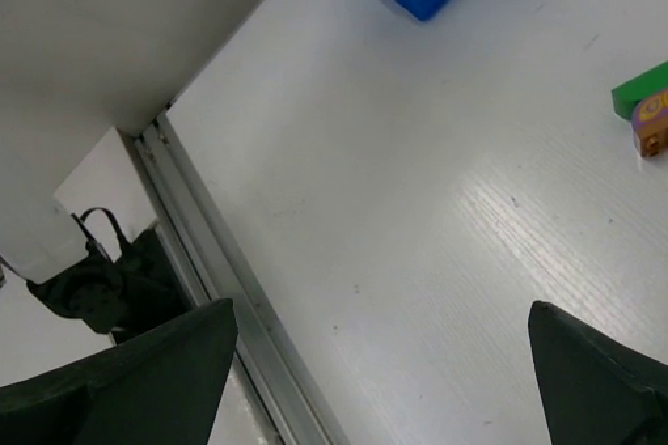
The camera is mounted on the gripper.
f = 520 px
Need to move the gripper away from the small green plastic block at (629, 93) — which way sideways should it go? Return JSON.
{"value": "left"}
gripper goes 0.4m forward, fingertips past the small green plastic block at (629, 93)? Return JSON.
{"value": true}
